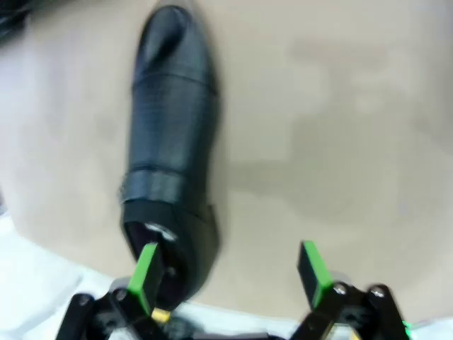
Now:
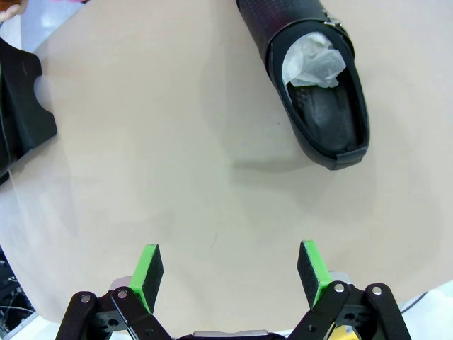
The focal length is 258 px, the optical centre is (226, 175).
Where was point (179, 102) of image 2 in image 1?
[365, 17]
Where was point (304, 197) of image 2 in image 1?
[445, 191]
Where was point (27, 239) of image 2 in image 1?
[24, 134]
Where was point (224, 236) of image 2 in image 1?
[348, 204]
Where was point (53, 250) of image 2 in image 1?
[60, 155]
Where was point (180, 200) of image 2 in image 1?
[314, 140]
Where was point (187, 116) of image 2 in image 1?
[371, 39]
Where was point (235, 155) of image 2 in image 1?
[408, 113]
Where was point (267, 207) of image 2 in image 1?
[411, 188]
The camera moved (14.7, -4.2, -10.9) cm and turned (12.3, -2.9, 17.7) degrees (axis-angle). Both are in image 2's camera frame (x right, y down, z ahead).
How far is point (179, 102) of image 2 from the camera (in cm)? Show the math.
In image 1: (365, 17)
Lens distortion: too large to triangulate
Depth by eye ~ 30.4 cm
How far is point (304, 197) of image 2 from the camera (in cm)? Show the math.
In image 1: (445, 191)
Lens distortion: too large to triangulate
Depth by eye ~ 29.5 cm
